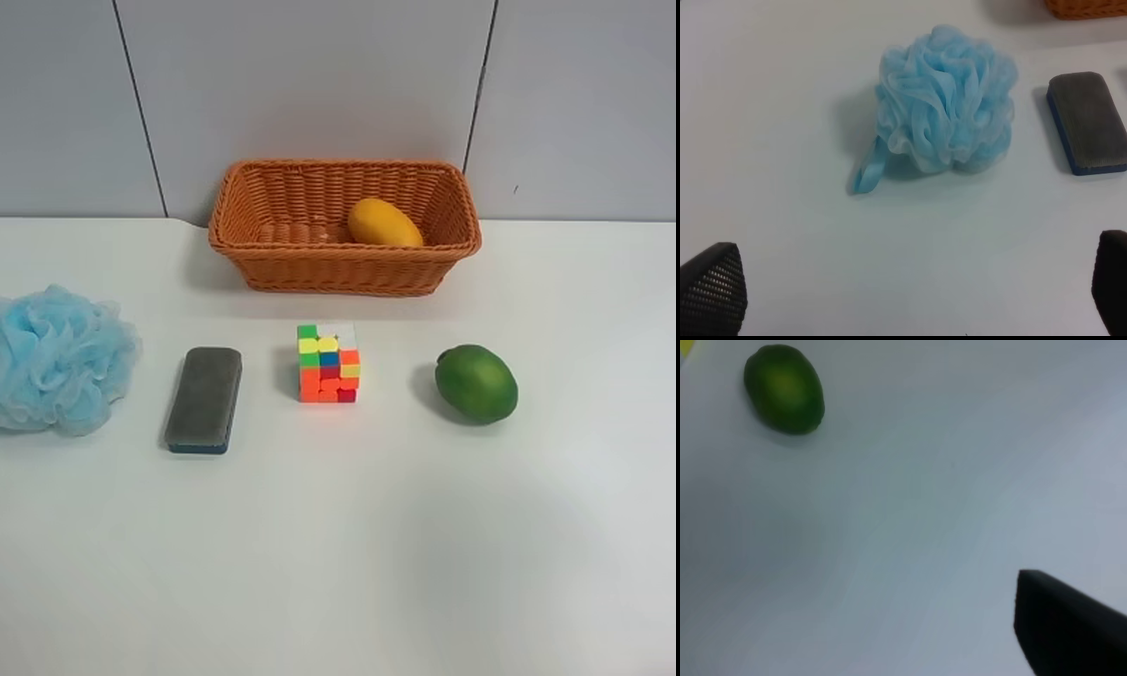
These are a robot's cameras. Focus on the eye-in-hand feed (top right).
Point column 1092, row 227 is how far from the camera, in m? 0.285 m
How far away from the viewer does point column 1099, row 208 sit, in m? 0.289 m
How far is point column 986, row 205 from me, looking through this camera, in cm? 29.2 cm
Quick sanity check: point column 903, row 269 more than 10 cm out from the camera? Yes
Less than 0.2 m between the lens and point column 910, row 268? No
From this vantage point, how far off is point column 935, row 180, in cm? 30.4 cm
